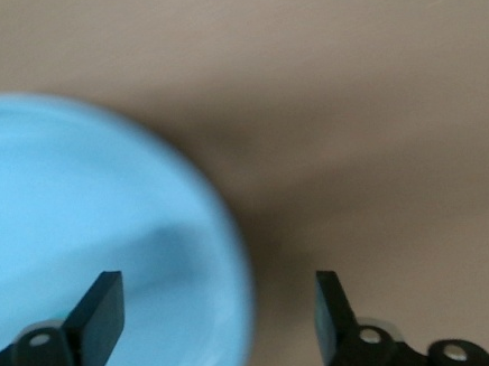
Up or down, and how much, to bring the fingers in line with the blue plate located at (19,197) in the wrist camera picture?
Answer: up 2.5 centimeters
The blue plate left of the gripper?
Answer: yes
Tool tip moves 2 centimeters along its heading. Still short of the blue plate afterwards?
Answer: yes
